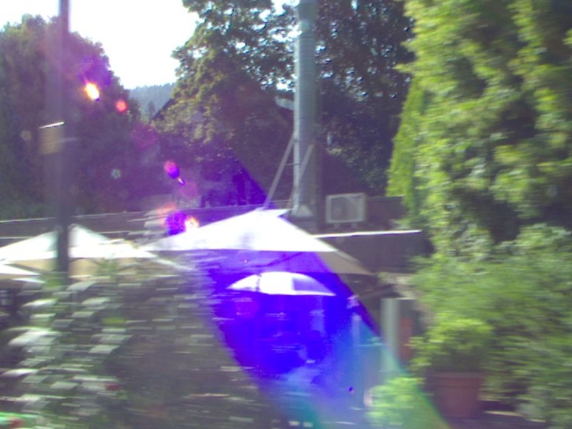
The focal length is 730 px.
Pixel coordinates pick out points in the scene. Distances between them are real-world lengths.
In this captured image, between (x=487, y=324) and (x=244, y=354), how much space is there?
18.2 feet

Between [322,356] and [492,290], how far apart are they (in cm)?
262

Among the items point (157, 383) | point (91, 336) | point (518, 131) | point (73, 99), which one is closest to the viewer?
point (157, 383)

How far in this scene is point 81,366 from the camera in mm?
3351

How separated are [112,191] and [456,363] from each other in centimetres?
3516

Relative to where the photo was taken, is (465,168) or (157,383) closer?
(157,383)

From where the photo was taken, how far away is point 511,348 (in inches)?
300

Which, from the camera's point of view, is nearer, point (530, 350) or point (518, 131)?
point (530, 350)

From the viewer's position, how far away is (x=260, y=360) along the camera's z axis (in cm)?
336

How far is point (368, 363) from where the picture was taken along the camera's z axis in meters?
10.4

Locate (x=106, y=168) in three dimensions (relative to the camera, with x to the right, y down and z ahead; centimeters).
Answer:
(-996, -243, 4089)

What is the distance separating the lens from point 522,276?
8.21m

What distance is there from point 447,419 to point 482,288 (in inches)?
73.1

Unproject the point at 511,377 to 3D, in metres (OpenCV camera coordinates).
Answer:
(2.33, 1.63, 7.42)

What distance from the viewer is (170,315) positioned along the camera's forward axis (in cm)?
351

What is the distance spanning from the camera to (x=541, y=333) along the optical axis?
24.3 feet

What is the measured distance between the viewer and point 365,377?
11.9 metres

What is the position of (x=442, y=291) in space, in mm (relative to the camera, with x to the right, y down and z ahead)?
(2377, 1135, 11027)

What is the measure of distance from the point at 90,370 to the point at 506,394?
5275 mm

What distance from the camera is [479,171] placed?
1047 centimetres

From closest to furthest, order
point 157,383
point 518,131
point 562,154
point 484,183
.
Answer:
point 157,383 → point 562,154 → point 518,131 → point 484,183

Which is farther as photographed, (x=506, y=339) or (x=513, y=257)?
(x=513, y=257)

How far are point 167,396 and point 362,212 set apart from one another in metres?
14.4
